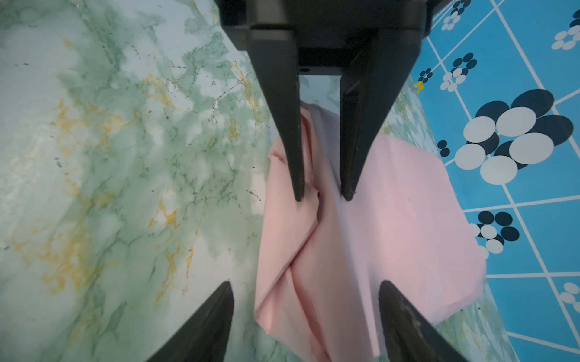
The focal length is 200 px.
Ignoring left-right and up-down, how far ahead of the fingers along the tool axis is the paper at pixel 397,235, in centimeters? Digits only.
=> 5.3
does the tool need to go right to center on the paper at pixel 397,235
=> yes
